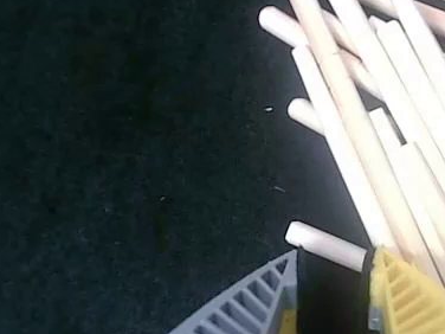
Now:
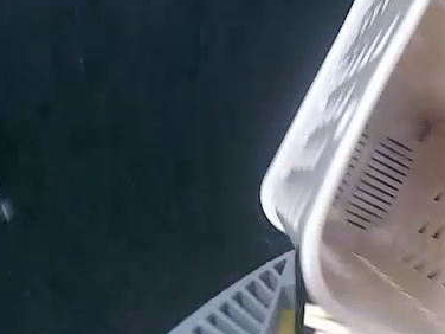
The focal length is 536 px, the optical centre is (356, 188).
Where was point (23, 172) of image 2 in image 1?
out of view
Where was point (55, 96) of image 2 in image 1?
out of view
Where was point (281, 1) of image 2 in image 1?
out of view
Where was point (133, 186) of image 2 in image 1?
out of view
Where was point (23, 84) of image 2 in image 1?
out of view
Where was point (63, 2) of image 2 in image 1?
out of view
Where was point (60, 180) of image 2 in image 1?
out of view
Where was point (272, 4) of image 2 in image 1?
out of view
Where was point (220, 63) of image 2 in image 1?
out of view
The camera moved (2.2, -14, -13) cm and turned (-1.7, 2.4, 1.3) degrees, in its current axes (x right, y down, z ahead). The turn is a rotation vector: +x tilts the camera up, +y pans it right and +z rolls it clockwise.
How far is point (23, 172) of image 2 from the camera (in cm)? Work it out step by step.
Match in image 1: out of view, so can't triangulate
Depth ≈ 25.6 cm
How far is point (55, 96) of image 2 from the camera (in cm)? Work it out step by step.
Match in image 1: out of view, so can't triangulate
Depth ≈ 25.8 cm
